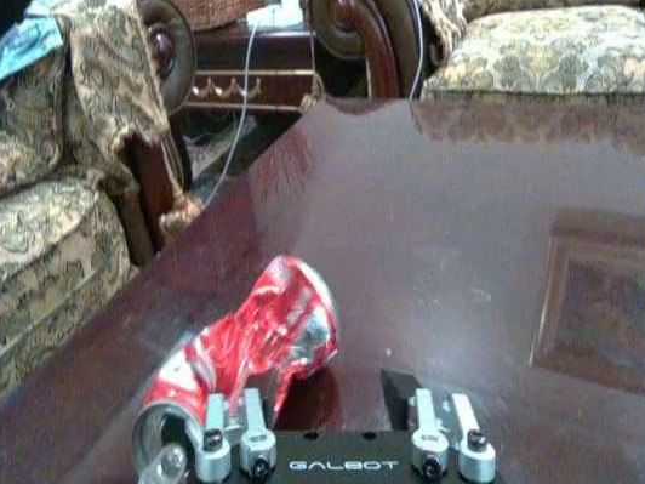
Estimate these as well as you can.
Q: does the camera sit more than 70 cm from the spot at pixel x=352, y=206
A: no
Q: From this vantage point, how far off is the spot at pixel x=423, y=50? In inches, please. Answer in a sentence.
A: Measured from the camera, the spot at pixel x=423, y=50 is 40.5 in away.
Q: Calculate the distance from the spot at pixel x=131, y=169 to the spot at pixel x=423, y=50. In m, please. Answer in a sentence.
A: Measured point to point, the spot at pixel x=131, y=169 and the spot at pixel x=423, y=50 are 0.736 m apart.
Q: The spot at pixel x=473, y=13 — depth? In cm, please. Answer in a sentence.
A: The spot at pixel x=473, y=13 is at a depth of 138.6 cm.
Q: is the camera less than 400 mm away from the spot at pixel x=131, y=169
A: no
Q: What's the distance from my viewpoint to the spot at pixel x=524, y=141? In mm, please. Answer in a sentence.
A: From the viewpoint of this photo, the spot at pixel x=524, y=141 is 476 mm away.
